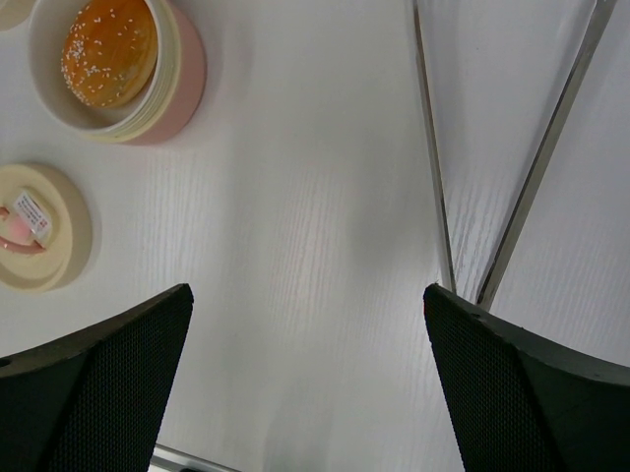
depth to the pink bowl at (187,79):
269 mm.
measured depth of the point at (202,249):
314 mm.
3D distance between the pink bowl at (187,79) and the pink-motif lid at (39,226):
186 mm.
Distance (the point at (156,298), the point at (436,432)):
250 mm.
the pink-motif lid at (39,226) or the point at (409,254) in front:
The point at (409,254).
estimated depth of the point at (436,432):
287 mm.
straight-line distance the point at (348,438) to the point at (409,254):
156 mm.
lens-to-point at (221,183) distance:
302 mm.
